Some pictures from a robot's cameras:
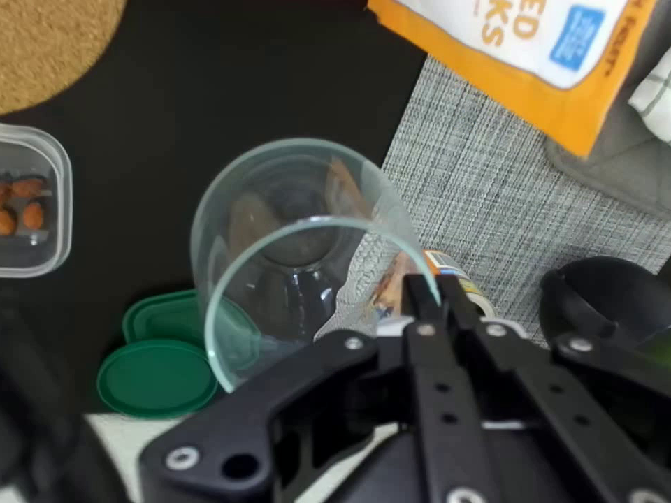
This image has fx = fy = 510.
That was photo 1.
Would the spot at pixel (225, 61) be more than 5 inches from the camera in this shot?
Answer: Yes
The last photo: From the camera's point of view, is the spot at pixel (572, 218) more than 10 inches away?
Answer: Yes
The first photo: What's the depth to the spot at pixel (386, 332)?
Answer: 5.4 inches
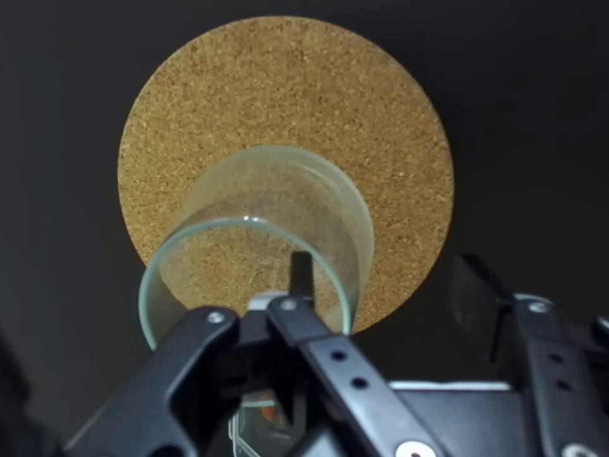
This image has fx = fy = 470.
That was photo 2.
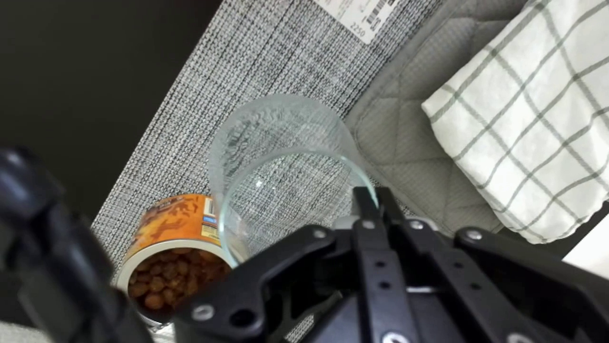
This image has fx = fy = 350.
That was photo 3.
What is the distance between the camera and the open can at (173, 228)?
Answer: 9.1 inches
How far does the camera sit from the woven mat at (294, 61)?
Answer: 9.6 inches
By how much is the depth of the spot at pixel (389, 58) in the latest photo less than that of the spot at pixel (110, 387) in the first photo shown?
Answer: 5.0 inches
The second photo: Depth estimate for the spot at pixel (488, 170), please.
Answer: 9.6 inches
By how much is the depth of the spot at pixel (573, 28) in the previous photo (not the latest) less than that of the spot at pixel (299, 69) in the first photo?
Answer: 3.5 inches
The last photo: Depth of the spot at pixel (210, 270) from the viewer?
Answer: 10.6 inches
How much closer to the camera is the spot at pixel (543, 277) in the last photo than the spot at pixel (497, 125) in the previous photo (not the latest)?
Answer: 5.4 inches
